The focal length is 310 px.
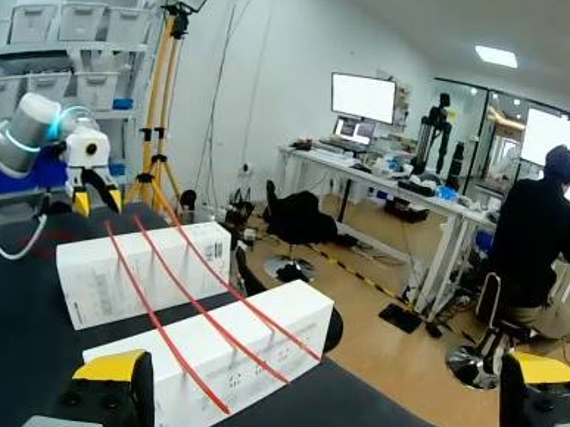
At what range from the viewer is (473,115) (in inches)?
184.23

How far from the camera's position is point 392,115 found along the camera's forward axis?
87.27 inches

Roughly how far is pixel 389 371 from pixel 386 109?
1857mm

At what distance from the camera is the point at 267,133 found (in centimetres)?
314.3

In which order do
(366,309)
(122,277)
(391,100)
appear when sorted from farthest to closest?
(391,100) > (366,309) > (122,277)

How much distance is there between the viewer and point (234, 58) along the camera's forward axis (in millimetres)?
2573

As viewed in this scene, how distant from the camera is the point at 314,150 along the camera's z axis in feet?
8.00

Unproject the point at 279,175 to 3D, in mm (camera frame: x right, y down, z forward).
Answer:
(-53, -317, 2622)

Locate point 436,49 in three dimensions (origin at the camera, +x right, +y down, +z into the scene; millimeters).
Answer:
(2332, -2685, 4050)

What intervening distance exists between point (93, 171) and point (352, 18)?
3825mm

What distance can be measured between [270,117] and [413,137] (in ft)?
10.83

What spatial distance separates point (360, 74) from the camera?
3.74m

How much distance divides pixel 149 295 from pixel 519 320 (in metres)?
1.40

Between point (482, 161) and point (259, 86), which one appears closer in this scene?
point (259, 86)

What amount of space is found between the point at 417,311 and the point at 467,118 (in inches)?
178.70

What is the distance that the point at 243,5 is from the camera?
2.38 m

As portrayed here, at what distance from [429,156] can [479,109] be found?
1976mm

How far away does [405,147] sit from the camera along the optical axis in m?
4.58

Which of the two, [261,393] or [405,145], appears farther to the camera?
[405,145]

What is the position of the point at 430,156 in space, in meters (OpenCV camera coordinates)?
(2.046, -0.825, 4.014)

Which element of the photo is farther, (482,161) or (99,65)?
(482,161)

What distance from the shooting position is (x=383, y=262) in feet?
7.96

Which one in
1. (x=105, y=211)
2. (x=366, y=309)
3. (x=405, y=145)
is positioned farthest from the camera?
(x=405, y=145)
